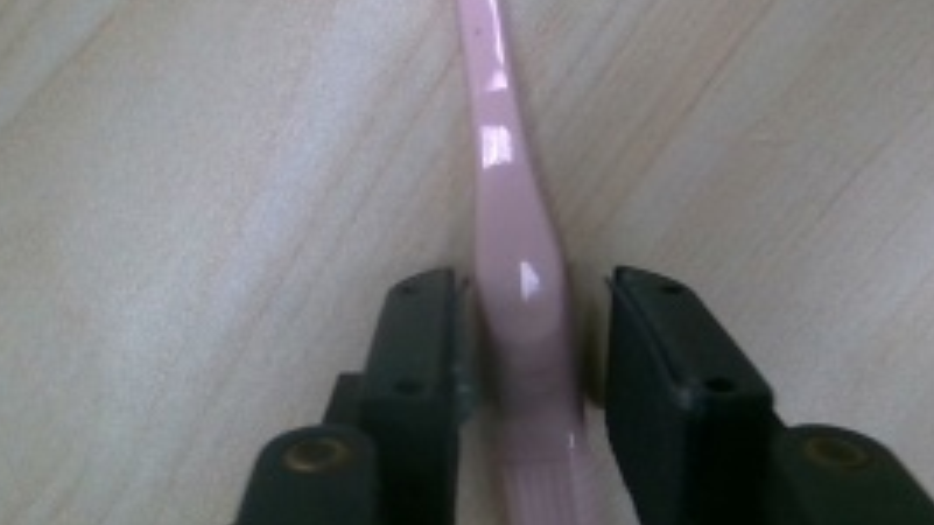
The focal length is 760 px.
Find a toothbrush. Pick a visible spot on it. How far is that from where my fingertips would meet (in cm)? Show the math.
Where the fingertips would meet: at (526, 334), depth ≈ 11.4 cm
Toothbrush: at (515, 250), depth ≈ 9.8 cm
Ahead = object depth - fingertip depth = 9.8 - 11.4 = -1.6 cm
Right of the fingertips ≈ -0.3 cm
Down from the fingertips ≈ -1.2 cm
Total distance = √(ahead² + right² + down²) = √((-1.6)² + (-0.3)² + (-1.2)²) = 2.0 cm
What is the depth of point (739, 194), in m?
0.109
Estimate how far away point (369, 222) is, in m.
0.107
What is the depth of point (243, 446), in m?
0.111
